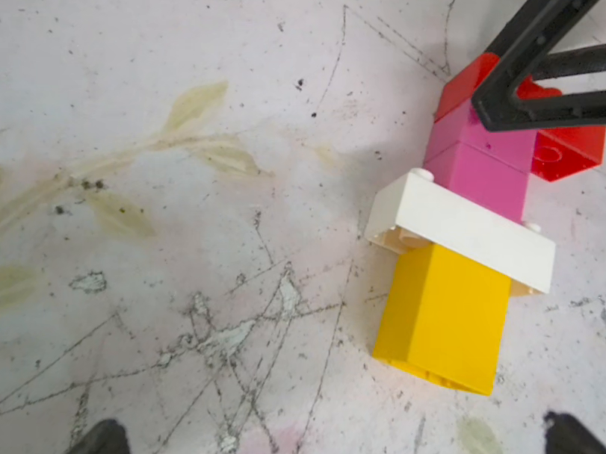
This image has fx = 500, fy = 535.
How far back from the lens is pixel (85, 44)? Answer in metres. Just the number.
0.188
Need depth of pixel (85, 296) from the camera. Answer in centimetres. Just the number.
17.5
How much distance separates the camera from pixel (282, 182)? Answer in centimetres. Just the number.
19.6
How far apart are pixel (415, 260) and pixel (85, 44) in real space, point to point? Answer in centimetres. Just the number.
14.3
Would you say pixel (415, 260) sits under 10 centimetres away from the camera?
no
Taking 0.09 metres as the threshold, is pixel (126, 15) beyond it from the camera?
yes
